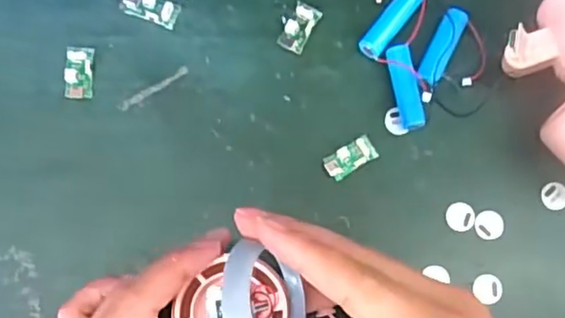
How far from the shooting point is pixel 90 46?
37.6 cm

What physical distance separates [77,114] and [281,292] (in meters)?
0.160

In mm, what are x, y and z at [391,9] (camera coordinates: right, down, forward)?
(64, -86, 379)

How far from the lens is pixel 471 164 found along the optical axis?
0.370 metres

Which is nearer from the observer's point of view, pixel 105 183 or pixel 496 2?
pixel 105 183

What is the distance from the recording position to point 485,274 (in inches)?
13.89

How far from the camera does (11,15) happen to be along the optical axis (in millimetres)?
379

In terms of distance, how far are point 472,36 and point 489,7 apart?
0.074 ft

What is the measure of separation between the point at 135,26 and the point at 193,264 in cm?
16.2

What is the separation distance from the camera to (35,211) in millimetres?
352

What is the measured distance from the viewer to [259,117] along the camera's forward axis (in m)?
0.371

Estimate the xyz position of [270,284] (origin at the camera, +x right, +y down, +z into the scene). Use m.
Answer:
(-0.006, 0.061, 0.299)

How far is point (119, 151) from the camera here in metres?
0.361

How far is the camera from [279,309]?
0.967 ft

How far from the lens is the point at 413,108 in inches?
14.37

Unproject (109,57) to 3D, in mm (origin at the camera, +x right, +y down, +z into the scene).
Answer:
(-100, -57, 376)

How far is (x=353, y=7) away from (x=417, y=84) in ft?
0.209

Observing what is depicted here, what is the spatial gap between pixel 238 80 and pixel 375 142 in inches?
3.46

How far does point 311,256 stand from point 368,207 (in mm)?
121
